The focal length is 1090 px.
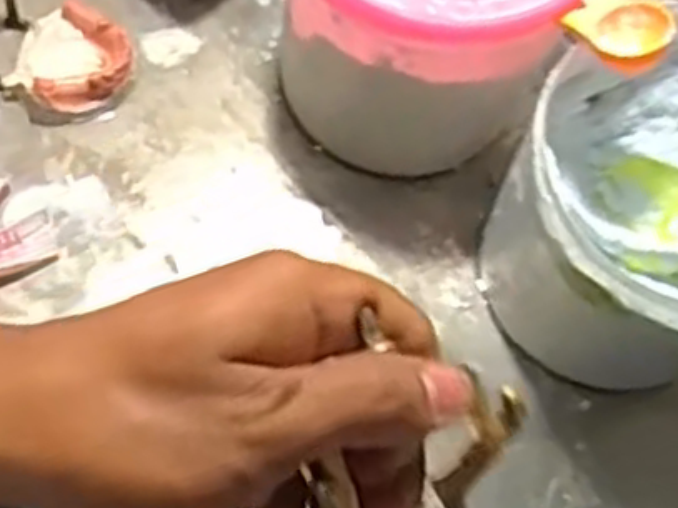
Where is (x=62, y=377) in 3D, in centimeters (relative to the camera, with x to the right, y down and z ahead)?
(-6.8, 3.0, 26.2)

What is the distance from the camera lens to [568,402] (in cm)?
62.6

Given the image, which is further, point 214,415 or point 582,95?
point 582,95

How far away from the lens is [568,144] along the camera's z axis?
0.609m

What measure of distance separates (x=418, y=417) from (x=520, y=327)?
35.7 cm

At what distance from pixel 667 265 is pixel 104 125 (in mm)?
332

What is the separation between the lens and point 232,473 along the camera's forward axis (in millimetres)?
256

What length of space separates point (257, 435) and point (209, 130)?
1.428 ft

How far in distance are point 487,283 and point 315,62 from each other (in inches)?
6.88

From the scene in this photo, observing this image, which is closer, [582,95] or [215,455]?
[215,455]

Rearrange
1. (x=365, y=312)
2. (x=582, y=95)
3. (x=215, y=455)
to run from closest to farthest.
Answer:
1. (x=215, y=455)
2. (x=365, y=312)
3. (x=582, y=95)

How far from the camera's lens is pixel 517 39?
526 mm

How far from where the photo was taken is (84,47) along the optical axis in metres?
0.649

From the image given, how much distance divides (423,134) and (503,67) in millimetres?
133

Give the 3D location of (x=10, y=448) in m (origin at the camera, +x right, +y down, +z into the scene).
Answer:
(-0.080, 0.048, 0.257)

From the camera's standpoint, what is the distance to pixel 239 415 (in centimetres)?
25.8

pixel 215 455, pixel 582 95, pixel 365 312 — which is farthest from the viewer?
pixel 582 95

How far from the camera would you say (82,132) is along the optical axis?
2.146 feet

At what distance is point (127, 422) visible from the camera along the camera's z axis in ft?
0.841

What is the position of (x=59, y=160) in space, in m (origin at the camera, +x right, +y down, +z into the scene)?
(-0.167, -0.056, 0.636)

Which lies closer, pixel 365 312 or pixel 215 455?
pixel 215 455

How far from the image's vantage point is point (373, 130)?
671 millimetres

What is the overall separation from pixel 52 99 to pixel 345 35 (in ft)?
0.636
